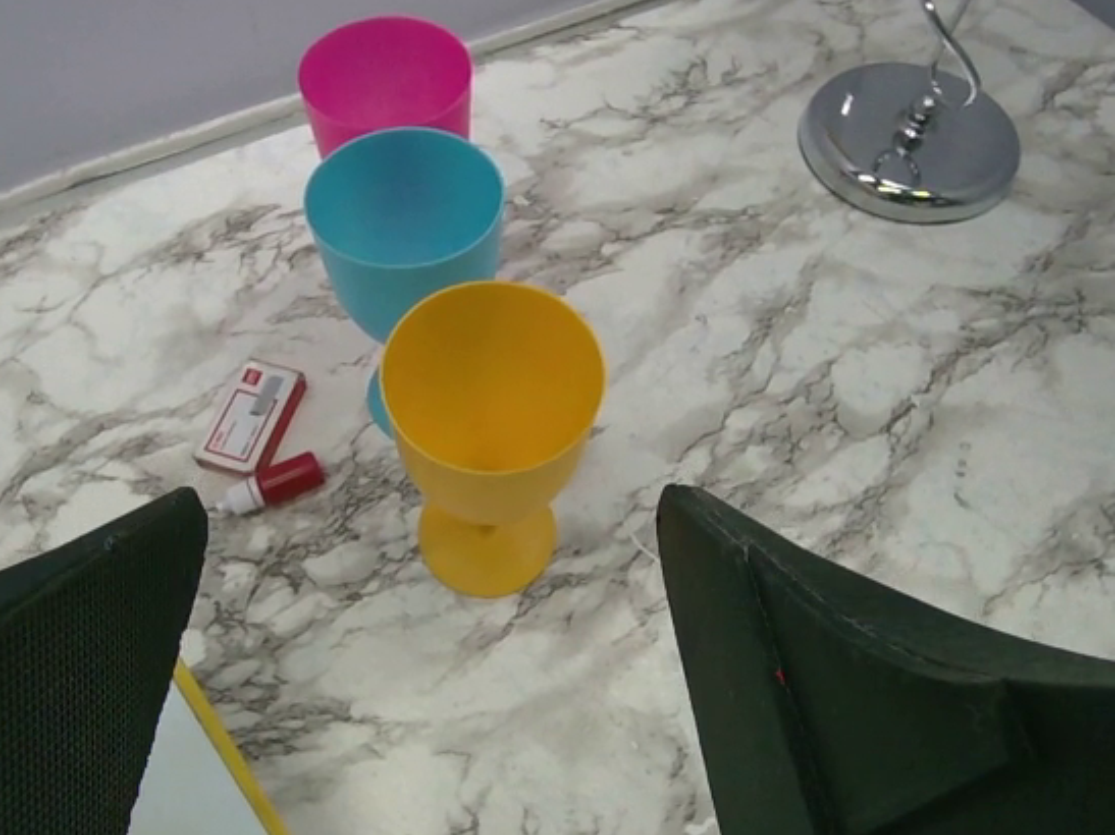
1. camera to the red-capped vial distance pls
approximately 43.8 cm
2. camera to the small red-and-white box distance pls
approximately 46.1 cm
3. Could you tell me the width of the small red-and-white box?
approximately 4.3 cm
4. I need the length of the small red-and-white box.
approximately 7.1 cm
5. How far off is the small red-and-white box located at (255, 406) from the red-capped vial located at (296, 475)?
approximately 5.3 cm
